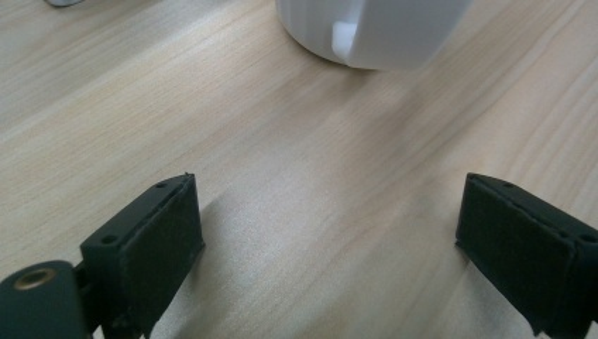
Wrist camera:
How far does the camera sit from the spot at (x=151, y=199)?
The depth is 7.1 cm.

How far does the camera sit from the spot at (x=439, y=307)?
The depth is 9.4 cm.

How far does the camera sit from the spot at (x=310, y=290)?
The depth is 9.5 cm.

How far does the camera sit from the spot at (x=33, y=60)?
The depth is 13.4 cm.

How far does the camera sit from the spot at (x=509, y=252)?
The depth is 7.1 cm.

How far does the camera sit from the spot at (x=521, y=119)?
The depth is 12.4 cm.

